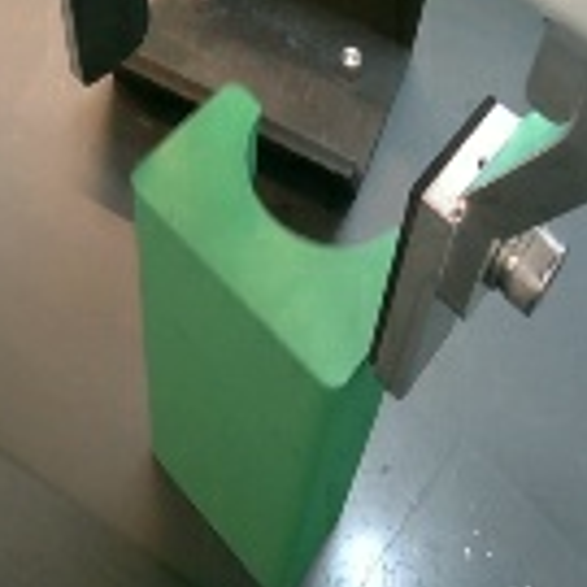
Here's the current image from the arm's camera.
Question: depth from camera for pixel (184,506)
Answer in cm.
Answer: 22.0cm

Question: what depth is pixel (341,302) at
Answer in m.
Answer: 0.140m

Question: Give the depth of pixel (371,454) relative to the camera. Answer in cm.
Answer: 23.9cm

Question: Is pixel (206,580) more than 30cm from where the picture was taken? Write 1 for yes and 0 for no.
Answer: 0

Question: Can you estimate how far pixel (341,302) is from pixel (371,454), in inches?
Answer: 4.3in

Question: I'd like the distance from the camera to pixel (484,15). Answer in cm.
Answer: 35.8cm

